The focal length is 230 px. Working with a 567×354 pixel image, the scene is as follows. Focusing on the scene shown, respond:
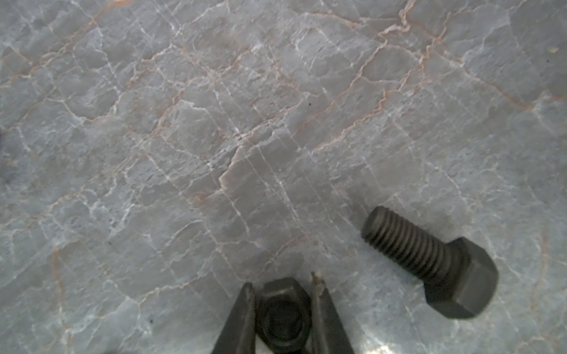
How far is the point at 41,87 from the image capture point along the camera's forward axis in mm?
105

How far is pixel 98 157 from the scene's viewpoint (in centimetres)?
10.4

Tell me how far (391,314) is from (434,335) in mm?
18

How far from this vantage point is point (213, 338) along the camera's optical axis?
0.102 meters

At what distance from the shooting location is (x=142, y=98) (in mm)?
104

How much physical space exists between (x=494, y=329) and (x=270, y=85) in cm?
13.3

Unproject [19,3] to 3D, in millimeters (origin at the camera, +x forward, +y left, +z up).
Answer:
(106, 125, 77)

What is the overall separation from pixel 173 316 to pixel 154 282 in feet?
0.051

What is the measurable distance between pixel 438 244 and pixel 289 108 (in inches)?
2.95

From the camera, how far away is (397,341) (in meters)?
0.101

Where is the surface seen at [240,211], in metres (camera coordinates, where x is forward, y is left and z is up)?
(0.103, 0.018, -0.014)

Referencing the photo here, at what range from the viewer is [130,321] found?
4.05 inches

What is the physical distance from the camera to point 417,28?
0.103 meters

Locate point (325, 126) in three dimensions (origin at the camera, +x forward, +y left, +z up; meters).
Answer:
(0.103, -0.019, 0.021)

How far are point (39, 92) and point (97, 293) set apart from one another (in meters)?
0.089

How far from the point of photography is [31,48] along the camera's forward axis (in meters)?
0.106

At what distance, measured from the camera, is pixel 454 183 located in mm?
101

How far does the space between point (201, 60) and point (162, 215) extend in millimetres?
67
